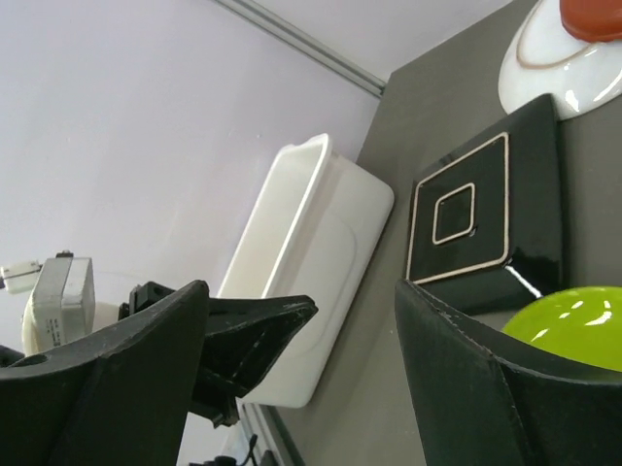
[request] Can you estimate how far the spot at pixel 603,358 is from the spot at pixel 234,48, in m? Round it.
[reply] Approximately 0.77 metres
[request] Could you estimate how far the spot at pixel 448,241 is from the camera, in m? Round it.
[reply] Approximately 0.41 metres
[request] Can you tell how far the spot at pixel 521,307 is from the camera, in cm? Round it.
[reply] Approximately 32 centimetres
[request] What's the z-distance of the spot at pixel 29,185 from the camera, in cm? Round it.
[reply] Approximately 68 centimetres
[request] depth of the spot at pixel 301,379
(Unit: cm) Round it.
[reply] Approximately 56 centimetres
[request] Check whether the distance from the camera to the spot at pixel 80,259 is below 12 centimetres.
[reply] No
